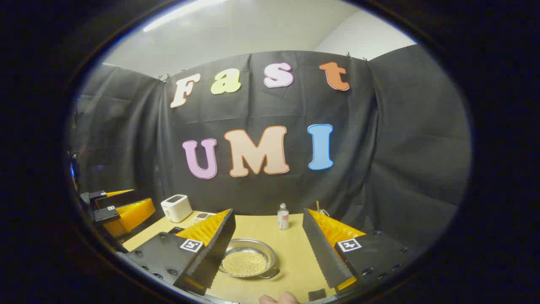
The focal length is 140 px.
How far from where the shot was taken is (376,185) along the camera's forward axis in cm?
71.5

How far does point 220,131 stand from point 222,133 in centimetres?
1.9

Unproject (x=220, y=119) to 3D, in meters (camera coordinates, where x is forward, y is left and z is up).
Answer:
(0.814, 0.334, 0.270)

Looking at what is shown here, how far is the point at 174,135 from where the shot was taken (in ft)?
2.774

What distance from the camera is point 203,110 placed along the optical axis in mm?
815

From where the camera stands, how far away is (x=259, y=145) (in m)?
0.815

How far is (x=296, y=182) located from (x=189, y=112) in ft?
3.129

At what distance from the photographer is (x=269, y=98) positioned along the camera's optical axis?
2.565 ft

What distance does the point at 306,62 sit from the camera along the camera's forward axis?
2.384 ft

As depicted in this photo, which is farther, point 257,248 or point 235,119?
point 235,119

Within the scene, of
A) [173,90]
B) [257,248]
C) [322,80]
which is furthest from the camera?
[173,90]

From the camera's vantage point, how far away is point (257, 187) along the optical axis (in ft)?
2.794

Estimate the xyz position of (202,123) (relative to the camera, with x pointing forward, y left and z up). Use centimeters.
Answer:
(82.3, 46.9, 24.7)

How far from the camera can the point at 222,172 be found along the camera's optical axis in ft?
2.783

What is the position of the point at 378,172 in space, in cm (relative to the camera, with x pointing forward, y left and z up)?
(71.2, -75.0, -13.7)

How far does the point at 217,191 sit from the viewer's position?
862mm

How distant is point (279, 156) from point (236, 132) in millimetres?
317

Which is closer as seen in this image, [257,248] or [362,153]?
[257,248]

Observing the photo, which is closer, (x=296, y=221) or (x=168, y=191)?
(x=296, y=221)

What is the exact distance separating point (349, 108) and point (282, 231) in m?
0.988

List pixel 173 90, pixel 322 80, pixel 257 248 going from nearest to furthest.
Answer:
pixel 257 248 → pixel 322 80 → pixel 173 90

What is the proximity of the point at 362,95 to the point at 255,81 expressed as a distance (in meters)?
0.765

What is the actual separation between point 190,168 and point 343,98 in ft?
3.976
